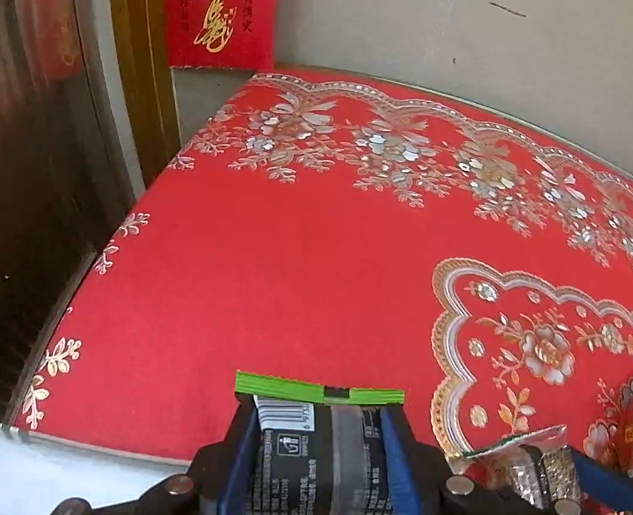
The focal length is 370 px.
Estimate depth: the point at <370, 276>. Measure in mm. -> 233 mm.
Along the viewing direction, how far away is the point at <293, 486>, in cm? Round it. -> Estimated at 9 cm.
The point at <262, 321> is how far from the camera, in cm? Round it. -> Close to 20 cm.
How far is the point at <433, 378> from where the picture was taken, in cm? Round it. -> The camera is 19 cm from the point at <433, 378>.
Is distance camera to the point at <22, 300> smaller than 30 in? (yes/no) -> yes
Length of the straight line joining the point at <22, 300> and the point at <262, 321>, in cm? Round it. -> ~35 cm
